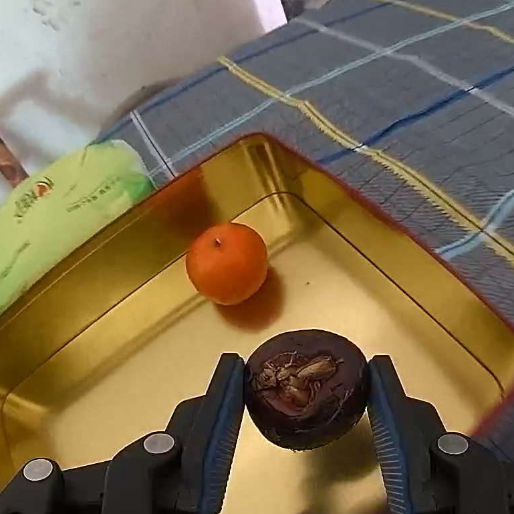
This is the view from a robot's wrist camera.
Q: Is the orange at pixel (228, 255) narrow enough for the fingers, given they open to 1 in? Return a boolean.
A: false
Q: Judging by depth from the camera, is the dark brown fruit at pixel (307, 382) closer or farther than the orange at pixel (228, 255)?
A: closer
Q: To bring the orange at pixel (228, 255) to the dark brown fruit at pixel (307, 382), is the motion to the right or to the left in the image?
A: right
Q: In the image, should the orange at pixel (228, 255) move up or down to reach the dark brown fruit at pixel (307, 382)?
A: down
